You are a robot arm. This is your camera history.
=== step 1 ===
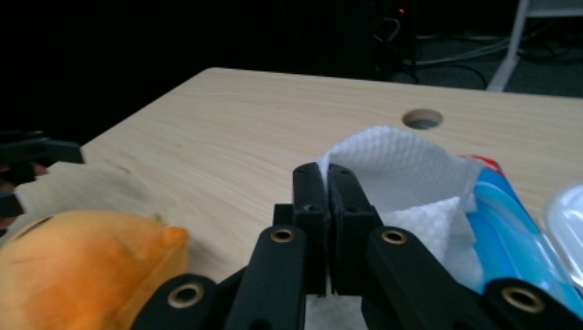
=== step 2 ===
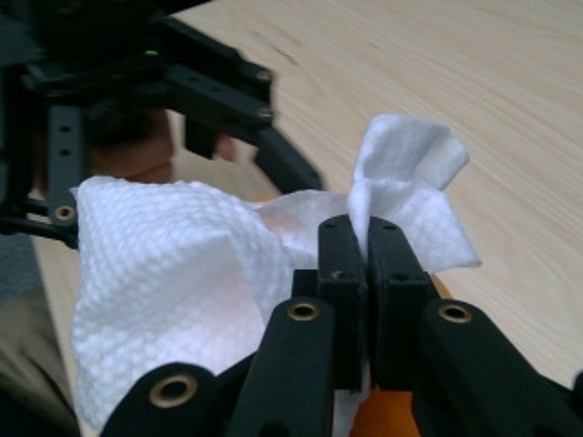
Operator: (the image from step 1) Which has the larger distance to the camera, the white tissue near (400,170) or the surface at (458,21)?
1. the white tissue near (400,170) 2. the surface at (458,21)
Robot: 2.
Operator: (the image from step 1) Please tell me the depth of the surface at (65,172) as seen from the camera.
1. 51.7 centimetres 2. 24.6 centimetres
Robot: 1.
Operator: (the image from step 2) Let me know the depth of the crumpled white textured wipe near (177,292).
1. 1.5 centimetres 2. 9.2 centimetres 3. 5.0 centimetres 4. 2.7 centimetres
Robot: 2.
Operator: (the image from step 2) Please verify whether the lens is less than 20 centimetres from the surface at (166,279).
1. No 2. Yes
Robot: 2.
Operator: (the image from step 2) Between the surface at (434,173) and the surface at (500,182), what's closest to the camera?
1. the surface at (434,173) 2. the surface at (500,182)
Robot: 1.
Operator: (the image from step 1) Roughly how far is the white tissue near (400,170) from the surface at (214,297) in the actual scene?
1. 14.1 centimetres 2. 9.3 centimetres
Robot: 2.
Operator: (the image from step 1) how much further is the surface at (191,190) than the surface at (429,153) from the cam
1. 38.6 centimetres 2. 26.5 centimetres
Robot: 2.
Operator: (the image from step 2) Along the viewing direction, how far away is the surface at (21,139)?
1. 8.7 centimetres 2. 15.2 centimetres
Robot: 2.
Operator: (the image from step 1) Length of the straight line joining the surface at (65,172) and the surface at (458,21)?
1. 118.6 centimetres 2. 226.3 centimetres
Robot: 2.
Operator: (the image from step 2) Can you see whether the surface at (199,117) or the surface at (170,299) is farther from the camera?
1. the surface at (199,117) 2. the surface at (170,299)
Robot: 1.
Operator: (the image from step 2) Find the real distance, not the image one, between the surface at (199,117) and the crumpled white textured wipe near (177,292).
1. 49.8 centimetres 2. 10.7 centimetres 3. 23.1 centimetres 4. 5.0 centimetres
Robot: 2.
